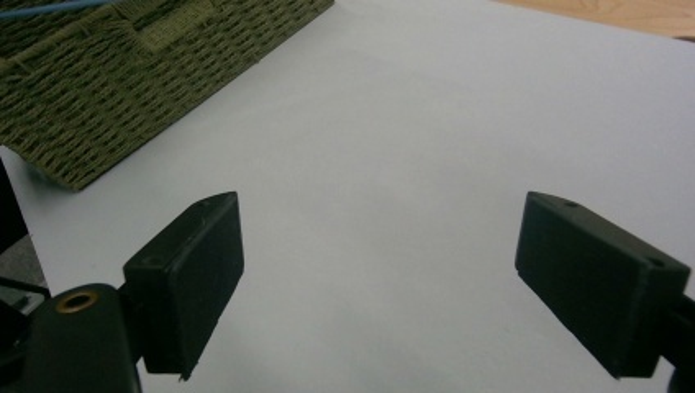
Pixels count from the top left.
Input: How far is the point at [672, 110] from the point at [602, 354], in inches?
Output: About 10.7 inches.
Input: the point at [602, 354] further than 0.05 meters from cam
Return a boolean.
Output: True
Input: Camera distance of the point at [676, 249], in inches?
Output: Its depth is about 7.9 inches.
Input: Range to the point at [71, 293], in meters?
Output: About 0.064 meters.
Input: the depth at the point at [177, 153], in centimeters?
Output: 36.0 centimeters from the camera.
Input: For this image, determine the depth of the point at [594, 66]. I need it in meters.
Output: Close to 0.293 meters.
